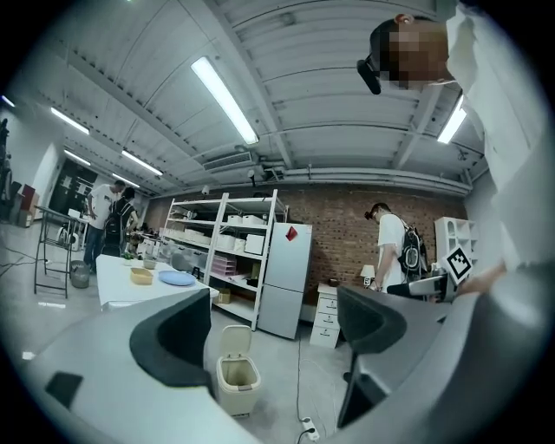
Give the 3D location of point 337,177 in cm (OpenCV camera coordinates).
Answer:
(105.1, -80.3, 203.9)

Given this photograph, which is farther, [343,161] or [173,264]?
[343,161]

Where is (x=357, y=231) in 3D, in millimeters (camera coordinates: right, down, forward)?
(1351, 126, 1962)

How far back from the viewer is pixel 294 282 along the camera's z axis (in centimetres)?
151.7

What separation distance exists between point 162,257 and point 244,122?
2926mm

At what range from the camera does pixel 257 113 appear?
1.52m

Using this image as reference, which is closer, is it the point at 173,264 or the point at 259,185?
the point at 173,264

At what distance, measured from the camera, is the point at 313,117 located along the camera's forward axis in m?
1.48

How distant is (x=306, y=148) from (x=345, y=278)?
2.27 meters

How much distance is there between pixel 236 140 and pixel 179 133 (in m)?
1.19

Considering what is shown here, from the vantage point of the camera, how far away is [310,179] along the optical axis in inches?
87.98

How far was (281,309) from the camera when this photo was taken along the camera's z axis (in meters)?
1.48

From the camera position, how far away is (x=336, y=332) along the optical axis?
1.22m

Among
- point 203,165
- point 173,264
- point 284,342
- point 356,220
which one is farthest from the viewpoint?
point 203,165

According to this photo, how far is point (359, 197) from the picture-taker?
82.13 inches

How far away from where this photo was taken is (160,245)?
2335mm

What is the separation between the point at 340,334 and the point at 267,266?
1.50 metres
